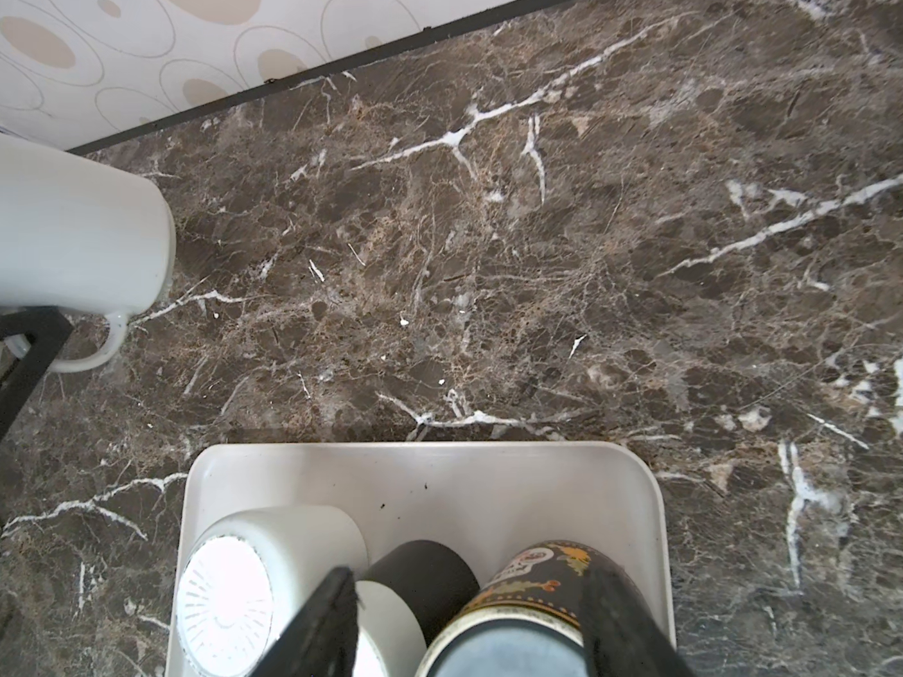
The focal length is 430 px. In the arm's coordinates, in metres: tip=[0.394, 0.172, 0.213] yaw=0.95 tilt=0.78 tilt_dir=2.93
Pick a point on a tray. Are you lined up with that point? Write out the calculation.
Tray: at (489, 498)
Going straight down, the gripper lands at: (577, 498)
Gap right in the image ≈ -0.059 m
Gap up in the image ≈ -0.002 m
Image right, in the arm's axes = (cos(yaw), sin(yaw)) = (cos(0.95), sin(0.95)) = (0.582, 0.813)
Image up, in the arm's axes = (-sin(yaw), cos(yaw)) = (-0.813, 0.582)
Move = gap right · image right + gap up · image up = -0.059 · (0.582, 0.813) + (-0.002) · (-0.813, 0.582) = (-0.033, -0.049) m
New position = tip + move = (0.394, 0.172) + (-0.033, -0.049) = (0.361, 0.123) m
Distance to move = √((-0.033)² + (-0.049)²) = 0.059 m
Lined up (within 0.02 m)? 0.059 ≥ 0.02, so no
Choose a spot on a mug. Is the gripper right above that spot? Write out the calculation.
Mug: at (56, 228)
Going straight down, the gripper lands at: (577, 498)
Gap right in the image ≈ -0.225 m
Gap up in the image ≈ 0.128 m
Image right, in the arm's axes = (cos(yaw), sin(yaw)) = (cos(0.95), sin(0.95)) = (0.582, 0.813)
Image up, in the arm's axes = (-sin(yaw), cos(yaw)) = (-0.813, 0.582)
Move = gap right · image right + gap up · image up = -0.225 · (0.582, 0.813) + 0.128 · (-0.813, 0.582) = (-0.235, -0.108) m
New position = tip + move = (0.394, 0.172) + (-0.235, -0.108) = (0.159, 0.064) m
Distance to move = √((-0.235)² + (-0.108)²) = 0.259 m
Lined up (within 0.02 m)? 0.259 ≥ 0.02, so no
